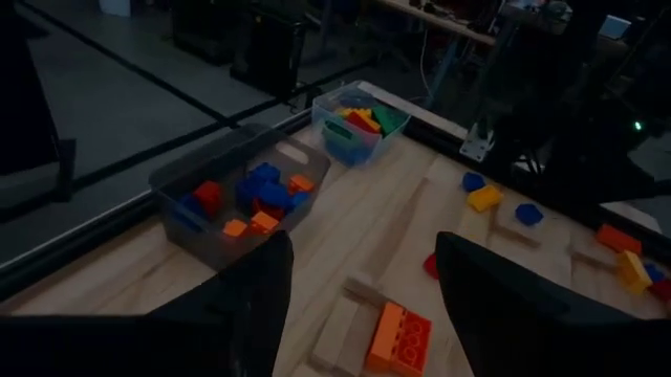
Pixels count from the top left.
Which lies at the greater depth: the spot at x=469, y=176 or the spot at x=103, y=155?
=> The spot at x=103, y=155
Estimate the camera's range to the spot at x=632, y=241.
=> 604 mm
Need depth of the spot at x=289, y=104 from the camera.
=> 2496 mm
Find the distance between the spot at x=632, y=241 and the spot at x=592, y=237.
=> 61 mm
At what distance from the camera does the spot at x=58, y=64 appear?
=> 2109 mm
